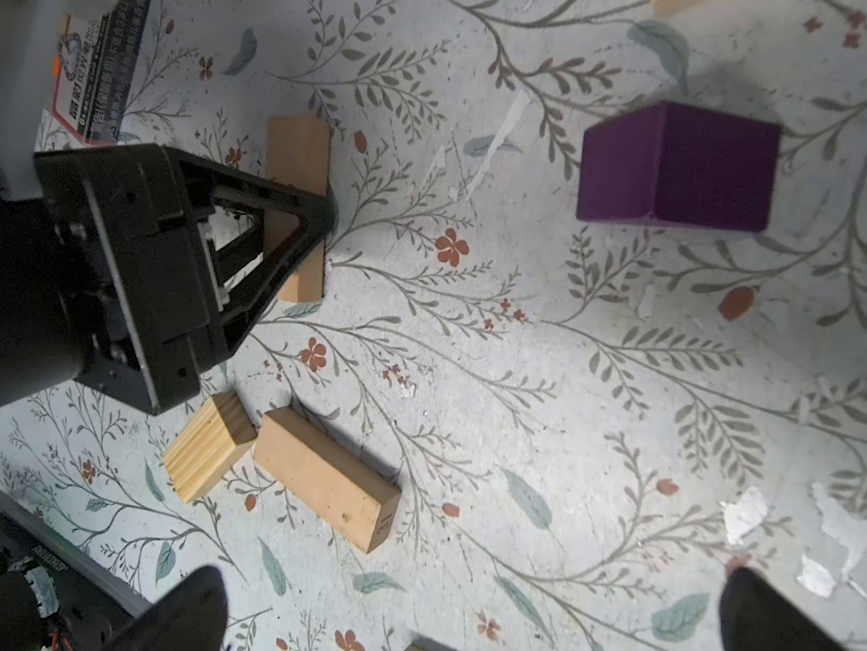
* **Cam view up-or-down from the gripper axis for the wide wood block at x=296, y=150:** up
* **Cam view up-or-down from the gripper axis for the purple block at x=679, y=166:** up
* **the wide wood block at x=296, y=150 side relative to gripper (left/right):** left
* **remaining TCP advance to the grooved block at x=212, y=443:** 14 cm
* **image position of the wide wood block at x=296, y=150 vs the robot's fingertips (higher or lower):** higher
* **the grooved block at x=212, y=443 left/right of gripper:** left
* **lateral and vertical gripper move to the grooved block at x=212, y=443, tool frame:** 13 cm left; 8 cm down
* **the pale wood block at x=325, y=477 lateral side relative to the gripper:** left
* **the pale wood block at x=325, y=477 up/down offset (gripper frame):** 7 cm down
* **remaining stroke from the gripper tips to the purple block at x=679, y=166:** 7 cm
